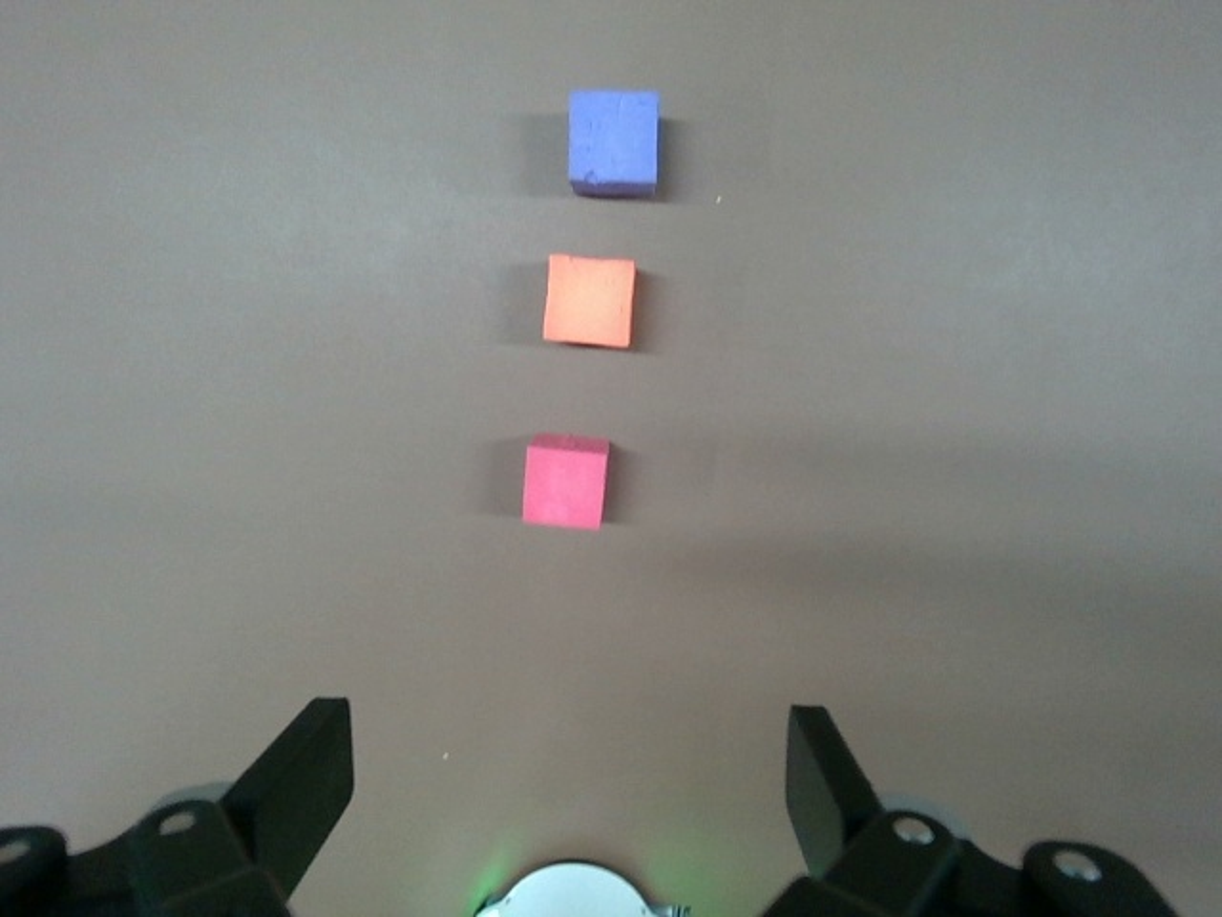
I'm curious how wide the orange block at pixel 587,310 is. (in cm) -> 6.1 centimeters.
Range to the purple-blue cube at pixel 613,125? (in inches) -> 19.9 inches.
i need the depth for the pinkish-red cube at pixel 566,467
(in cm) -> 55.4 centimeters.
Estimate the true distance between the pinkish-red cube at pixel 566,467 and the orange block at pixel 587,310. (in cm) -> 11.6 centimeters.
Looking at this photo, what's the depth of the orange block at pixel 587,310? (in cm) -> 53.1 centimeters.
